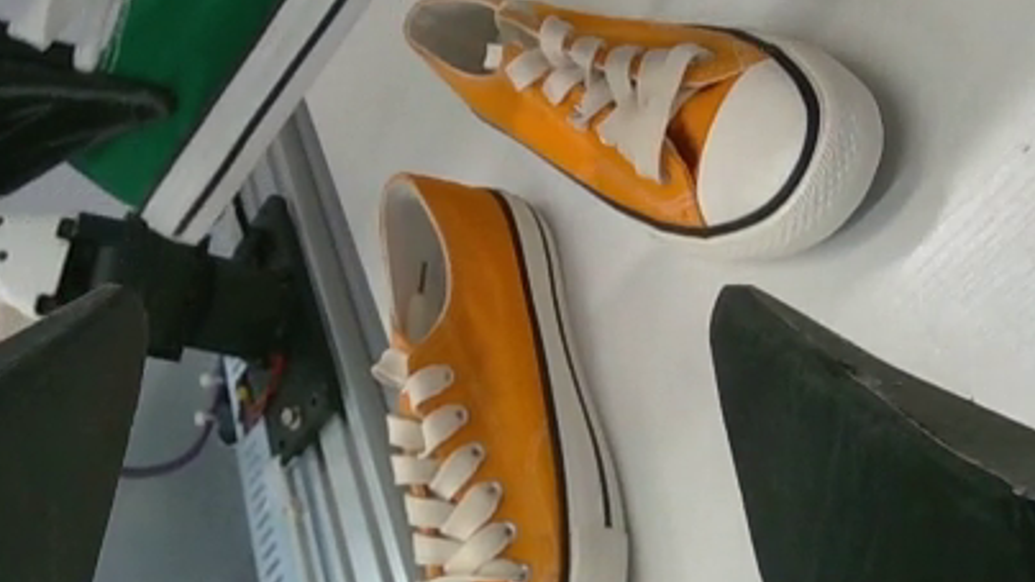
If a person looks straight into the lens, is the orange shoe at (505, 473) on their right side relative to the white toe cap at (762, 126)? Yes.
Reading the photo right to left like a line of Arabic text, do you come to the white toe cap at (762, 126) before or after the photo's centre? Before.
